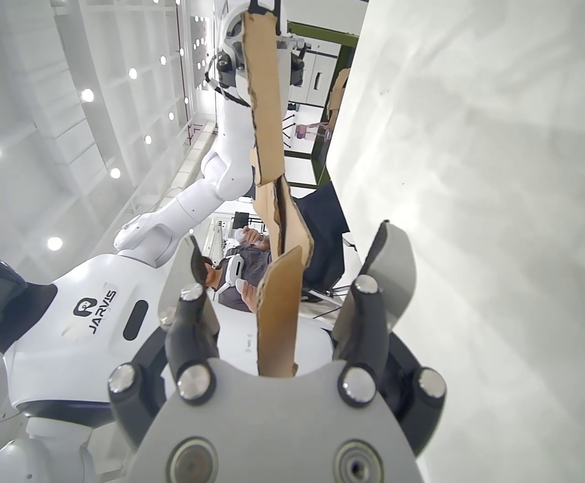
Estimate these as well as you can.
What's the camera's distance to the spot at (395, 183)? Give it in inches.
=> About 12.8 inches from the camera.
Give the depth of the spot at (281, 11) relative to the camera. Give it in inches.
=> 9.4 inches or so.
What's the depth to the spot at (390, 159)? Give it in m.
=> About 0.341 meters.
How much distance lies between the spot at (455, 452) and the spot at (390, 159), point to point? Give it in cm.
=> That's roughly 36.6 centimeters.
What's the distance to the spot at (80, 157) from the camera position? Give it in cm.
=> Approximately 392.7 centimeters.
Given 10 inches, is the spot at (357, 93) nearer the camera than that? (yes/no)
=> No
